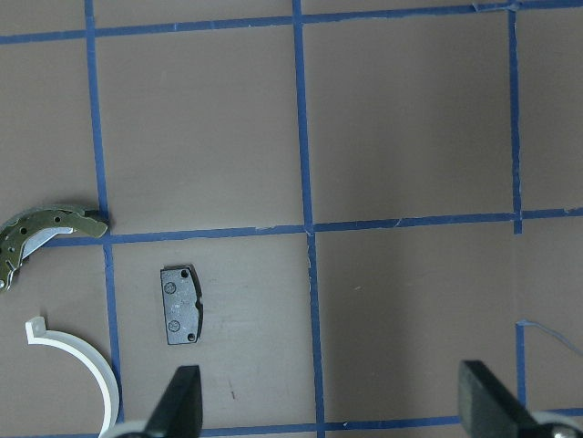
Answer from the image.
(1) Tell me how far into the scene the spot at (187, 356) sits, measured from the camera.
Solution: approximately 50.5 cm
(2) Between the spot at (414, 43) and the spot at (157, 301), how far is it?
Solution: approximately 42.5 cm
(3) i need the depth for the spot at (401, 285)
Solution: approximately 49.8 cm
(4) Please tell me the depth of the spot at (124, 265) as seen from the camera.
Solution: approximately 50.1 cm
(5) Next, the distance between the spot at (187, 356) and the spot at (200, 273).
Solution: approximately 10.1 cm
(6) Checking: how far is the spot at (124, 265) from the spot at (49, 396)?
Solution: approximately 18.5 cm
